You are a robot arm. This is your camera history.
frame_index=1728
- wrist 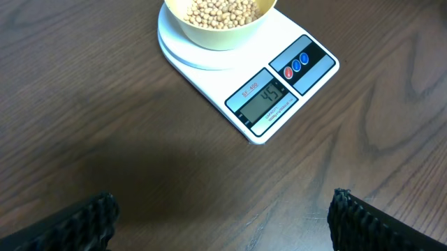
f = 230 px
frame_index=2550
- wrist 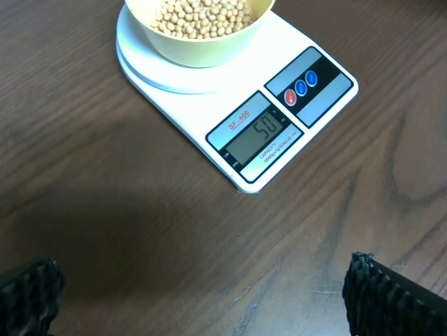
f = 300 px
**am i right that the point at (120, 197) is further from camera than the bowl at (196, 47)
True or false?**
true

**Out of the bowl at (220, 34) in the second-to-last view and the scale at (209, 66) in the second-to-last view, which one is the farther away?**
scale

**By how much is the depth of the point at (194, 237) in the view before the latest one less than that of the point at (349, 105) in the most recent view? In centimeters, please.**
7.3

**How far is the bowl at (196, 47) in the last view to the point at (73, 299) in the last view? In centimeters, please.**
20.5

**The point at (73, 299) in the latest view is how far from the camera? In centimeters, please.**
21.6

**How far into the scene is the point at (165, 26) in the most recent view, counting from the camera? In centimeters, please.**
24.6

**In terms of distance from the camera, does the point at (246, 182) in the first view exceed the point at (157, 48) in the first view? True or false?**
false

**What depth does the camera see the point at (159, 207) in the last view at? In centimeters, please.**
24.5

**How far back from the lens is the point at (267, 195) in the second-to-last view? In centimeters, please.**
23.1

